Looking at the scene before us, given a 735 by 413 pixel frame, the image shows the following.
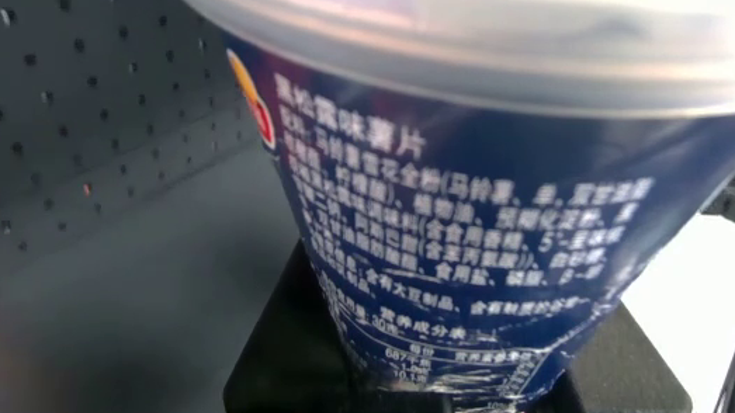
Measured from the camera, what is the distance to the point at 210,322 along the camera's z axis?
0.349m

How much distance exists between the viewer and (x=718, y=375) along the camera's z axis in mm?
446

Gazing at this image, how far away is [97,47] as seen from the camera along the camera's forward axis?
0.264 meters

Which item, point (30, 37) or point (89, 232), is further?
point (89, 232)

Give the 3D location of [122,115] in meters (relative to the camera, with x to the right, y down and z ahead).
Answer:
(-0.159, -0.059, 0.306)

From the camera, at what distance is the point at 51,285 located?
0.328m

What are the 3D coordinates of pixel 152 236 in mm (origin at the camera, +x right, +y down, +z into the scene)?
(-165, 23, 364)

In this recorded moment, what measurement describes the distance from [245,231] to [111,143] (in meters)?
0.120

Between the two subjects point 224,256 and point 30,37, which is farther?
point 224,256

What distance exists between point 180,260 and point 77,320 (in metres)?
0.076

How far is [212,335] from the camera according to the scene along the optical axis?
0.346 meters

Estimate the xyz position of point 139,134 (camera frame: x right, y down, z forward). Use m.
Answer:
(-0.157, -0.050, 0.325)

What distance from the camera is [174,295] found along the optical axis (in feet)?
1.149

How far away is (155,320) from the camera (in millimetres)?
338

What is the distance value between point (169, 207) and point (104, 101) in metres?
0.112

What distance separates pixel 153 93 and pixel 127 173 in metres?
0.066

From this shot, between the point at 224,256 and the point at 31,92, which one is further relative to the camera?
the point at 224,256

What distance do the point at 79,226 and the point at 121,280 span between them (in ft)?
0.157

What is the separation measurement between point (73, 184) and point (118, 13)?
119 mm

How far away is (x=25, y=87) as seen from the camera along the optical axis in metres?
0.250

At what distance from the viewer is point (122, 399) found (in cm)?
31.1
